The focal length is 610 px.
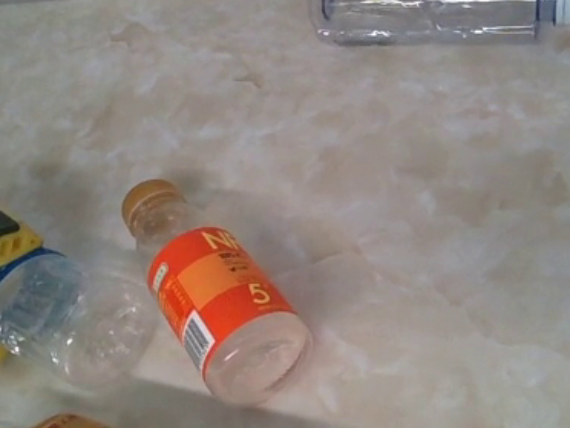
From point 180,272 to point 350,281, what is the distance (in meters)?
0.098

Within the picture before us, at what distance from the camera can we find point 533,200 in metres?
0.338

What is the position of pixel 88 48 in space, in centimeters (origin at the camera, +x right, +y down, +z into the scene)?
(-18.1, -15.3, 56.9)

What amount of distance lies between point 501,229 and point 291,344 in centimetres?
13.4

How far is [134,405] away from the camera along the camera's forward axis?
0.355 m

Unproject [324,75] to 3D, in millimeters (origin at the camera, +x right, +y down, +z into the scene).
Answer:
(29, -102, 447)

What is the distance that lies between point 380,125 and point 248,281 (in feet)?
0.510

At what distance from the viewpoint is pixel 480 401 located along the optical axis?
291 millimetres

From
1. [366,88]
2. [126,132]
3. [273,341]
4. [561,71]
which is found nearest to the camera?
[273,341]

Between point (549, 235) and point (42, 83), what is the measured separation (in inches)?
18.02

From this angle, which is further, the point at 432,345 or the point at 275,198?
the point at 275,198

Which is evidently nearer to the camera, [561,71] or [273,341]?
[273,341]

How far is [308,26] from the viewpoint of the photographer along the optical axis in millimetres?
482

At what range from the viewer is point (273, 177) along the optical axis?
411 millimetres

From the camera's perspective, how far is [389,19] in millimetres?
430

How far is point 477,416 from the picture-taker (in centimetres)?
28.7

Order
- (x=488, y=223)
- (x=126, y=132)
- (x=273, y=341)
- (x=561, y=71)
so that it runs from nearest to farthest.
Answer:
1. (x=273, y=341)
2. (x=488, y=223)
3. (x=561, y=71)
4. (x=126, y=132)

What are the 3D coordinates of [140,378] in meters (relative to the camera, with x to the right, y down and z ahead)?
(-0.087, 0.099, 0.364)

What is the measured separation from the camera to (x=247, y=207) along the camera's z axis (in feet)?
1.330

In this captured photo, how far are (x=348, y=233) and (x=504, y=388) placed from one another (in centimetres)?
12.8

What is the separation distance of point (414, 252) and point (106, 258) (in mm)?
214

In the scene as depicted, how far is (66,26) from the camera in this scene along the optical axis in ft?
1.971

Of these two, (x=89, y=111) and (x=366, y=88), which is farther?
(x=89, y=111)
